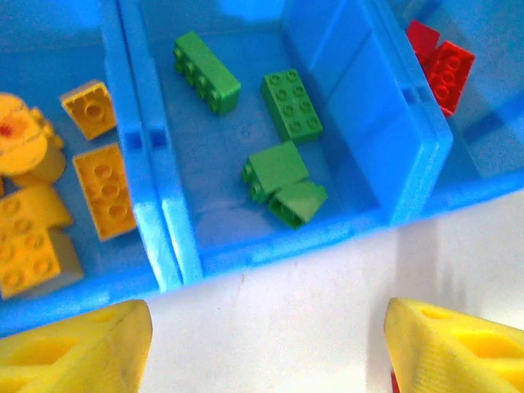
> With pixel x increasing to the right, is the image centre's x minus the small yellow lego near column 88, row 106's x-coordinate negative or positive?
Positive.
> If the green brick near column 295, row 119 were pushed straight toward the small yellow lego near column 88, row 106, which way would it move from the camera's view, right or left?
Left.
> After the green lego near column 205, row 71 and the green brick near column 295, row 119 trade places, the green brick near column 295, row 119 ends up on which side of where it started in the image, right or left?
Left.
